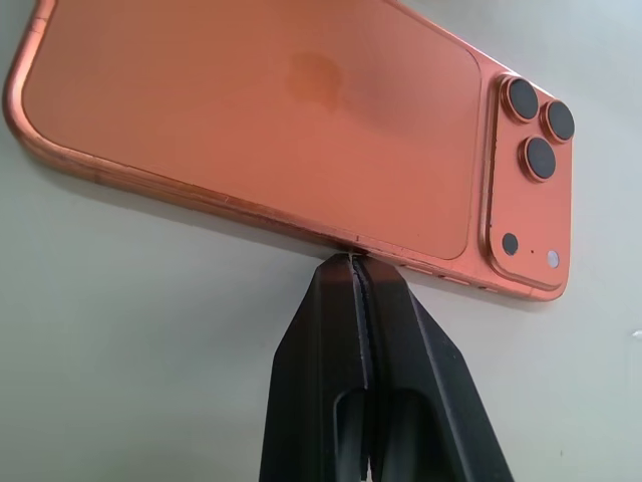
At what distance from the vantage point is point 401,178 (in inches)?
4.16

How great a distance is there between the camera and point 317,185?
3.70 inches

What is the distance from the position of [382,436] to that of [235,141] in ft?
0.212

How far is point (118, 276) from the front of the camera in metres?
0.084

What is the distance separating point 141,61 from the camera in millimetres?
81

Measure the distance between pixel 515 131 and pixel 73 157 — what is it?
4.89 inches

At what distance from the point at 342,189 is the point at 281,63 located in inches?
1.32

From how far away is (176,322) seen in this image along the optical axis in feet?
0.287

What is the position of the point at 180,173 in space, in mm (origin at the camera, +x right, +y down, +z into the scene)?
(-28, -14, 81)

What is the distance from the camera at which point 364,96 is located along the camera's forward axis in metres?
0.104

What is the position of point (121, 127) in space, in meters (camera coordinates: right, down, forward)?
(-0.039, -0.023, 0.078)

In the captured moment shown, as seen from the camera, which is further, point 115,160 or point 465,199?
point 465,199

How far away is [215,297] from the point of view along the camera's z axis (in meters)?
0.091

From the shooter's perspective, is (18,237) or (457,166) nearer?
(18,237)

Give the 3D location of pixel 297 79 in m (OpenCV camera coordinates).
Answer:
(-0.004, -0.039, 0.096)

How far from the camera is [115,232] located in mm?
84

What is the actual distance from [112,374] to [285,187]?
0.054 metres

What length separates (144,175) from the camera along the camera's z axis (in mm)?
79

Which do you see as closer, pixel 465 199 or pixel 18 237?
pixel 18 237

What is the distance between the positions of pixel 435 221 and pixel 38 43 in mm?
98
